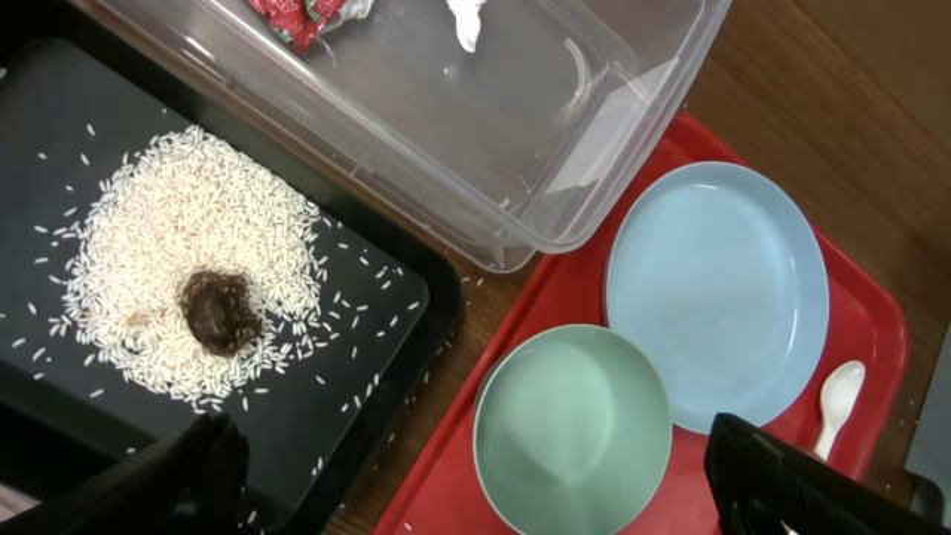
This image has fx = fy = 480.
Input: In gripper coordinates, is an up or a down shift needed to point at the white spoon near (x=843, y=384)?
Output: Down.
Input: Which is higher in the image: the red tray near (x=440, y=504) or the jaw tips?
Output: The jaw tips.
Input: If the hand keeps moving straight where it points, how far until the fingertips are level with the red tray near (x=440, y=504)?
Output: About 12.4 cm.
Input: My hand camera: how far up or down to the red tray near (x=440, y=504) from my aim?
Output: Down 17.9 cm.
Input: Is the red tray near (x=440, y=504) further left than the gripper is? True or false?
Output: True.
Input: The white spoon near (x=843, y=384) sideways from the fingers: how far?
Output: Right 28.0 cm.
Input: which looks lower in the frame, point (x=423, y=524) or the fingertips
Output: Point (x=423, y=524).
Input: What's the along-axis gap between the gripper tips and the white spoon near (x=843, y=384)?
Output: About 21.9 cm.
